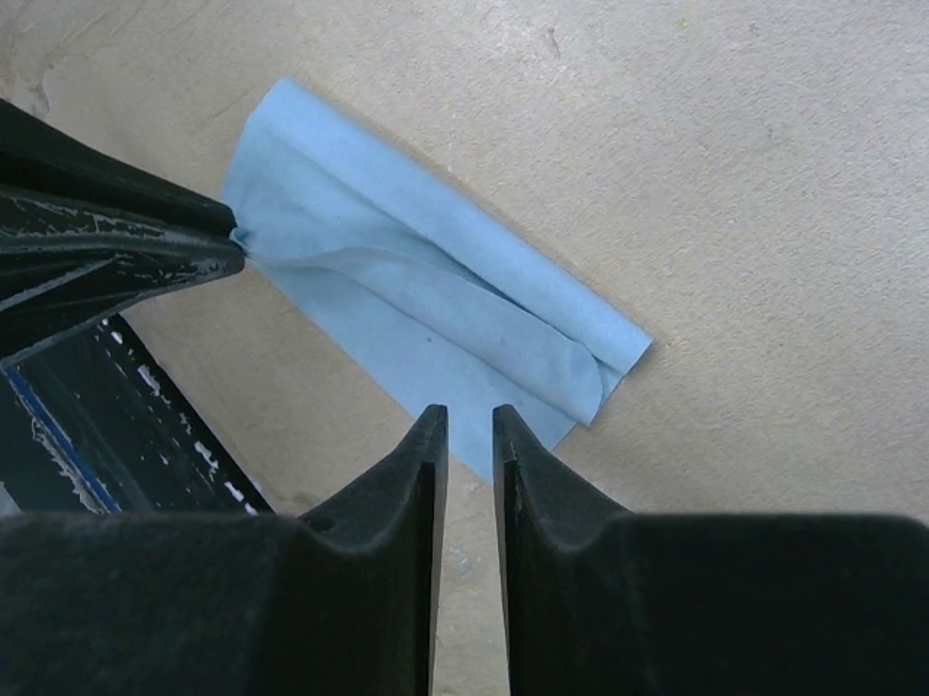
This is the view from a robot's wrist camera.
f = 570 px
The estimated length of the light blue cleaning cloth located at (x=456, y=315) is 14 centimeters.
